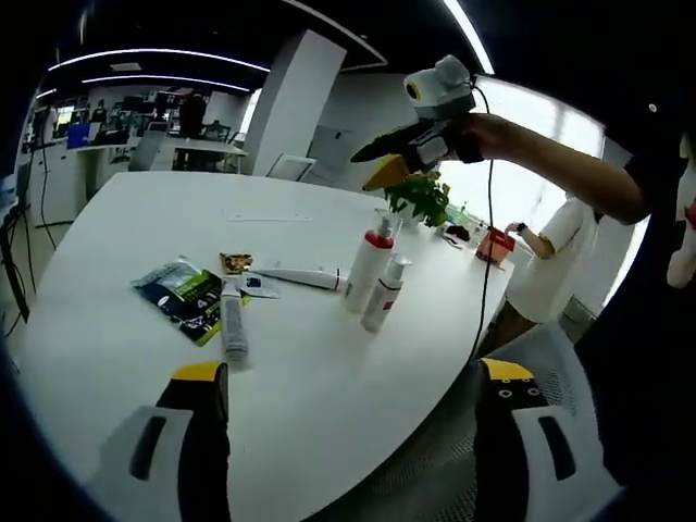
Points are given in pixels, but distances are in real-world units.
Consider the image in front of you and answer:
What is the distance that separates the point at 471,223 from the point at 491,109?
1617 millimetres

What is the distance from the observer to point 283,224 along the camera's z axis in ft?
2.006

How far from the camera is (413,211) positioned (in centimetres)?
104.3

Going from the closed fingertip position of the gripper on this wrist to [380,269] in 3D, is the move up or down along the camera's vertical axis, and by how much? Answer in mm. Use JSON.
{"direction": "up", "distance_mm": 38}

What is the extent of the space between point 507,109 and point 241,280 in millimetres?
3011

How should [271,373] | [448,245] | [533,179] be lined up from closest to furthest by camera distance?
[271,373] < [448,245] < [533,179]

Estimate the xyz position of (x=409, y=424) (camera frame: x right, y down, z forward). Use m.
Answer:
(0.065, 0.189, 0.211)

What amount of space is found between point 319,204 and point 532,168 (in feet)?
2.669

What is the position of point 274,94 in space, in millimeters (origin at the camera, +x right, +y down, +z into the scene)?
(-991, -2095, 2216)

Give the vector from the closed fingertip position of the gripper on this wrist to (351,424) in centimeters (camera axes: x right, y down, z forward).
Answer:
(0.1, 12.1, 7.2)

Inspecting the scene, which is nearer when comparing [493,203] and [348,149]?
[493,203]

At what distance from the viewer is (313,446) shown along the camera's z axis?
0.162 meters

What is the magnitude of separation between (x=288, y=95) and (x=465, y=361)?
313.7 cm

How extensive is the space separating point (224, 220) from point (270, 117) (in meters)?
2.552

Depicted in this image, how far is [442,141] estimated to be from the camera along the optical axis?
0.208 meters

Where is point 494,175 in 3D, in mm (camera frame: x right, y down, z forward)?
(1547, -934, 2064)

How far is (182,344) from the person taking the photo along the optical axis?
0.648 feet

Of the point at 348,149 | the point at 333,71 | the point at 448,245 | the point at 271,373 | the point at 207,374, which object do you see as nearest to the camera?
the point at 207,374

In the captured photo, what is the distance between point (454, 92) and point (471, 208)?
8.073 feet

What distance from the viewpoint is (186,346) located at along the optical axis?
19.8cm

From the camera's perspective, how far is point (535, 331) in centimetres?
26.1

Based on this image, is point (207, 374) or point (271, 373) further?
point (271, 373)

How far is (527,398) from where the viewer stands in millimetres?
58

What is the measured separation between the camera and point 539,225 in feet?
5.909

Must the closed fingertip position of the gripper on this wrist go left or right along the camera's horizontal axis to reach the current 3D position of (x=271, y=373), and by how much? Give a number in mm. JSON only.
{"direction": "left", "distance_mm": 88}

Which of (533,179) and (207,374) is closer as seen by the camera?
(207,374)

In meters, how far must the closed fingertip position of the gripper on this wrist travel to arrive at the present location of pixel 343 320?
0.230
